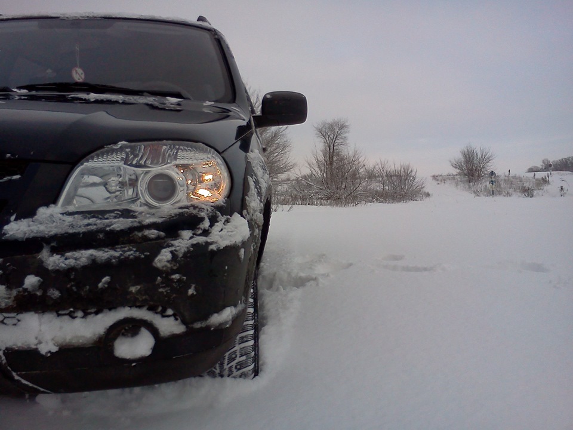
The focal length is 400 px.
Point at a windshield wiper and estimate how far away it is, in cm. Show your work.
Location: (95, 89)
Edge pixels: (9, 89), (185, 97)
Size in the image = sqrt((185 - 9)^2 + (97 - 89)^2) = 176 px
Physical size ≈ 63.5 cm
Depth = focal length * physical size / size in the image = 400 * 63.5 / 176 = 144.3 cm
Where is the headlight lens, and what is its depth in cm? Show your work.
Location: (147, 176)
Edge pixels: (65, 184), (225, 169)
Size in the image = sqrt((225 - 65)^2 + (184 - 169)^2) = 161 px
Physical size ≈ 40.2 cm
Depth = focal length * physical size / size in the image = 400 * 40.2 / 161 = 99.9 cm
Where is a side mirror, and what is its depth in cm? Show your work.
Location: (282, 109)
Edge pixels: (252, 117), (306, 103)
Size in the image = sqrt((306 - 252)^2 + (117 - 103)^2) = 56 px
Physical size ≈ 24.9 cm
Depth = focal length * physical size / size in the image = 400 * 24.9 / 56 = 177.9 cm
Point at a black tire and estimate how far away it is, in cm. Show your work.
Location: (242, 344)
Edge pixels: (233, 377), (258, 270)
Size in the image = sqrt((258 - 233)^2 + (377 - 270)^2) = 110 px
Physical size ≈ 35.4 cm
Depth = focal length * physical size / size in the image = 400 * 35.4 / 110 = 128.7 cm
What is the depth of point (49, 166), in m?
0.958
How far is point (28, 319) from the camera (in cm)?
90.3
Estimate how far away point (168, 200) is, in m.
0.995
